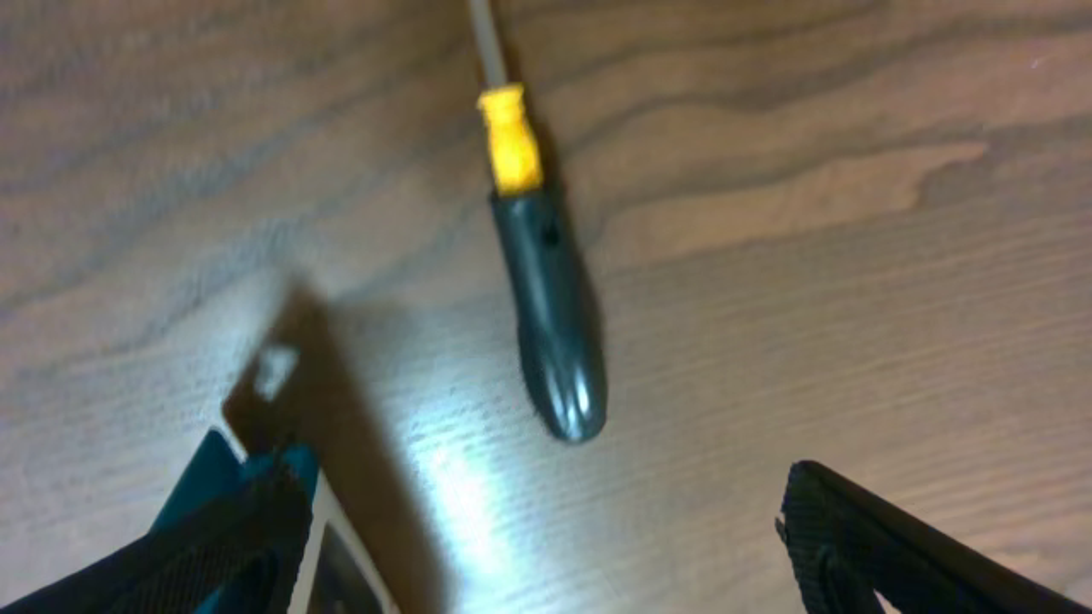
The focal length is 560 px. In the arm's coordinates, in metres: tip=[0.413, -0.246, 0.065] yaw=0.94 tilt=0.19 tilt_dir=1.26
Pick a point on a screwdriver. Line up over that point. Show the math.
Screwdriver: pixel (551, 290)
Spot straight below the gripper: (496, 335)
Gap right in the picture: about 0.012 m
Gap up in the picture: about 0.019 m
Picture right, in the arm's axes = (cos(yaw), sin(yaw)) = (cos(0.94), sin(0.94)) = (0.590, 0.808)
Picture up, in the arm's axes = (-sin(yaw), cos(yaw)) = (-0.808, 0.590)
Move = gap right * picture right + gap up * picture up = 0.012 * (0.590, 0.808) + 0.019 * (-0.808, 0.590) = (-0.008, 0.021) m
Goal = tip + move = (0.413, -0.246) + (-0.008, 0.021) = (0.405, -0.225) m
Distance to move = sqrt((-0.008)^2 + 0.021^2) = 0.022 m
Lined up before moving (within 0.02 m)? 0.022 >= 0.02, so no
